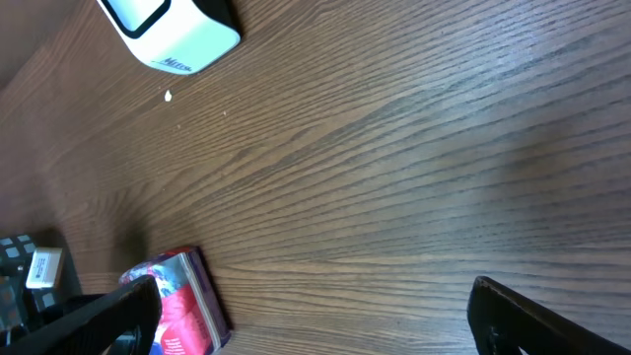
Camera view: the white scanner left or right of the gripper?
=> Hmm, left.
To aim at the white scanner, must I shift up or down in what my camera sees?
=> Up, toward the white scanner.
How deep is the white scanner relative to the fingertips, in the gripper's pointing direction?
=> Estimated 212 mm.
